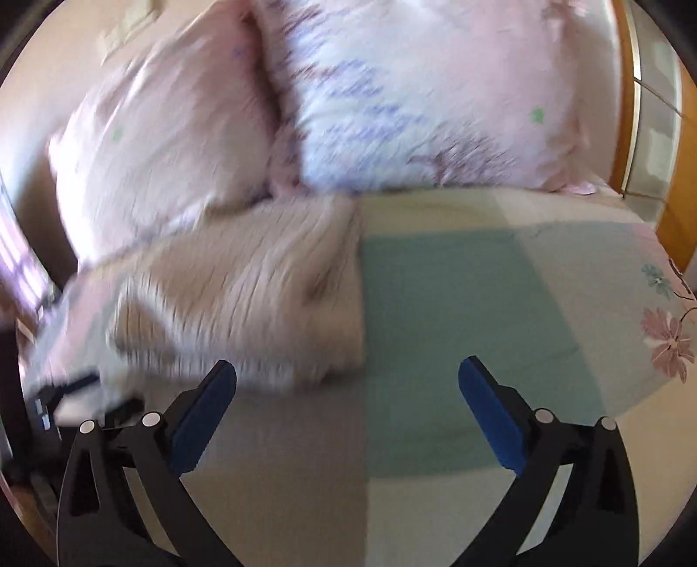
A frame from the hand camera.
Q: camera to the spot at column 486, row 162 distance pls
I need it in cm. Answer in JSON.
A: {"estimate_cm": 28.1}
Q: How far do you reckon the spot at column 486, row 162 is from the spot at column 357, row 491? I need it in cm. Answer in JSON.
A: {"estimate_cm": 36.6}
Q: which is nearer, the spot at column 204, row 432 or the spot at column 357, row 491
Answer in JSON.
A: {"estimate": "spot at column 204, row 432"}
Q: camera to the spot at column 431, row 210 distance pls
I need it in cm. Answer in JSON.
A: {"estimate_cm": 30.5}
